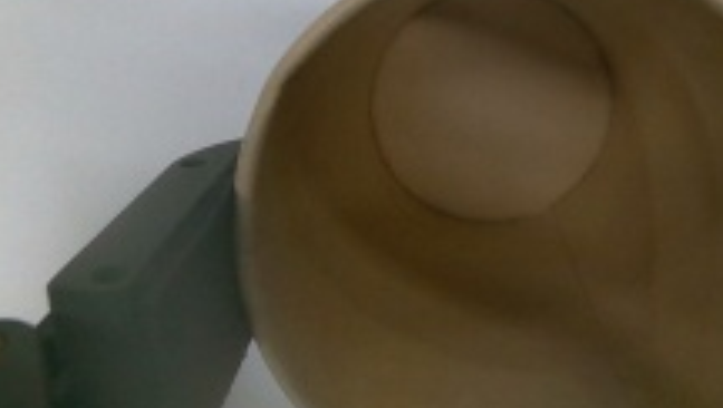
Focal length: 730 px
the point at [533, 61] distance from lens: 0.17 m
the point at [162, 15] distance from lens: 0.22 m
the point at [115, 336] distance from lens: 0.07 m
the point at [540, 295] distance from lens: 0.16 m
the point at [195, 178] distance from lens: 0.09 m
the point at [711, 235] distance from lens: 0.12 m
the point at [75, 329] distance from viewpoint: 0.07 m
